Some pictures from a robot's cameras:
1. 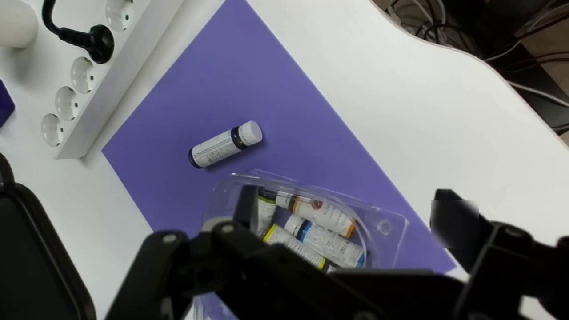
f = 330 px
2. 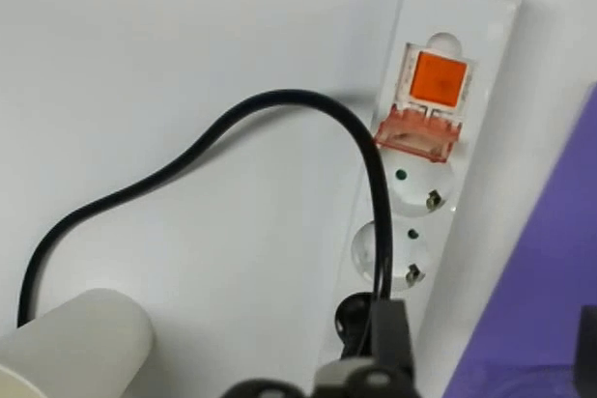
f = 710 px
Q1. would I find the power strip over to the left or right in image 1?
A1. left

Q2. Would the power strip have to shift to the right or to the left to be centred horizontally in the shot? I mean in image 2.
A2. left

